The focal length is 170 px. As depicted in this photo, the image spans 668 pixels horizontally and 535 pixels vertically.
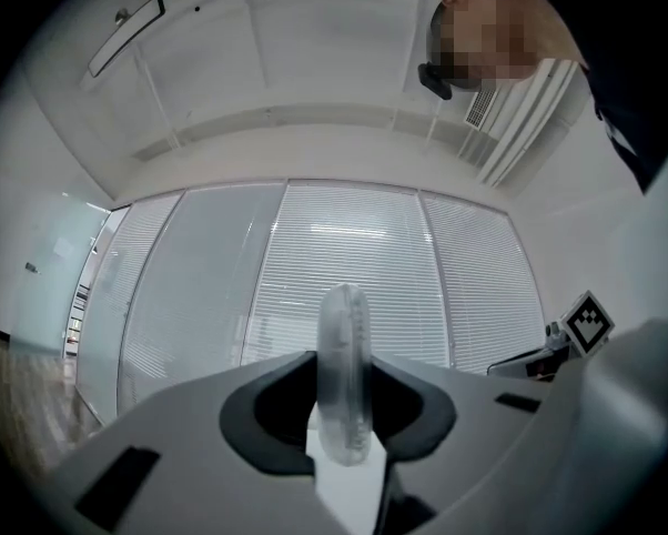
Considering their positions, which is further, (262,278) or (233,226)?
(233,226)

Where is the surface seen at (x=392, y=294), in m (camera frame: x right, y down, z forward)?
(0.305, 0.142, 0.842)

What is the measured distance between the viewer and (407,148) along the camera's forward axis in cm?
147.4

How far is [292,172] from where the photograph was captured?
1.209 meters

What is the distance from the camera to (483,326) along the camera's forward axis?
75.6 centimetres

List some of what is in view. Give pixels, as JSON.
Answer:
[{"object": "calculator", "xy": [343, 321]}]

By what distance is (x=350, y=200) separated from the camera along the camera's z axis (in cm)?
110.9

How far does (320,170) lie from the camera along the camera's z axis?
122.6 centimetres

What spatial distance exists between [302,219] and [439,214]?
986mm

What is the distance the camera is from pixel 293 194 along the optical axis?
1.122 m

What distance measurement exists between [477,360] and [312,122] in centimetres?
262.1

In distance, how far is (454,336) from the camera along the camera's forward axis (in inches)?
29.06

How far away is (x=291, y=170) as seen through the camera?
4.017 feet

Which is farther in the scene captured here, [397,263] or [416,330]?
[397,263]

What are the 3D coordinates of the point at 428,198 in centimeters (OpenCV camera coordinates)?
(74.1, -54.6, 115.9)

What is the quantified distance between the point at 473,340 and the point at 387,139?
78.24 inches

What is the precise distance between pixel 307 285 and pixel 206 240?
760mm

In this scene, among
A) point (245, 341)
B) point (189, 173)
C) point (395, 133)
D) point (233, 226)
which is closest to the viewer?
point (245, 341)
